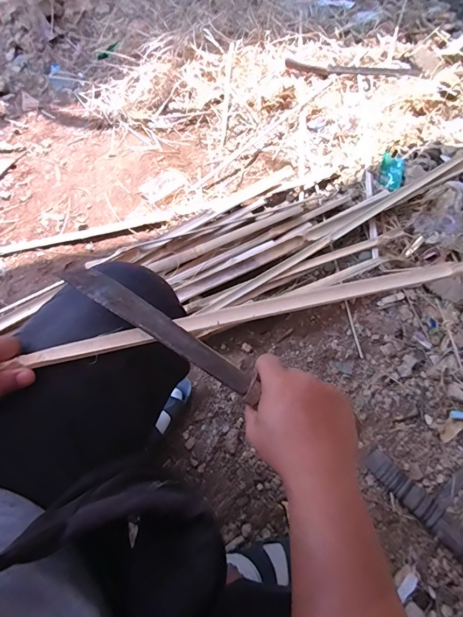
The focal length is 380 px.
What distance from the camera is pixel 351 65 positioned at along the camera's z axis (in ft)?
3.739

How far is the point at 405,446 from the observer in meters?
0.778

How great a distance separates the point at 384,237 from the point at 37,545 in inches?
35.69

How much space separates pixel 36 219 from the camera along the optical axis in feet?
3.160

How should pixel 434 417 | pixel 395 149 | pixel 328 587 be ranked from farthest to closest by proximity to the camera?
pixel 395 149 > pixel 434 417 > pixel 328 587

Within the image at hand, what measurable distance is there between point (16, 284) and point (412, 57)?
1288 millimetres

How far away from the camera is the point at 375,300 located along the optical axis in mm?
903

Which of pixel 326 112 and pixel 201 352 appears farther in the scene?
pixel 326 112

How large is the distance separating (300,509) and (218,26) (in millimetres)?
1374

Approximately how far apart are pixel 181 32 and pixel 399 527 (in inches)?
55.61

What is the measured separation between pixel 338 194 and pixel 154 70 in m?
0.663

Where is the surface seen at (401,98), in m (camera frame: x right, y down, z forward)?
(0.478, -0.590, 1.072)

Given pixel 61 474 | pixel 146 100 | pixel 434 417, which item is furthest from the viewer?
pixel 146 100

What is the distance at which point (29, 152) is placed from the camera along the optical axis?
1.064 m

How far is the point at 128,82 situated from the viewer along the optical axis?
1.135m

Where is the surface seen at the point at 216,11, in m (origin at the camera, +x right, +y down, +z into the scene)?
(-0.050, -0.976, 1.251)

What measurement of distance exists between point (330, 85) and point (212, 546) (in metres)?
1.191

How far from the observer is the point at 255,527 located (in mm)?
694

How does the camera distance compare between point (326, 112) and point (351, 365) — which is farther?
point (326, 112)

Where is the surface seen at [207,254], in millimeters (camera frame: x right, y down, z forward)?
(-56, -127, 896)

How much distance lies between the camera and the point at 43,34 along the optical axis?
126.1cm

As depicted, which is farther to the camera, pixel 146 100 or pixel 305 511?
pixel 146 100

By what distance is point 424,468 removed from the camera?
75.6cm
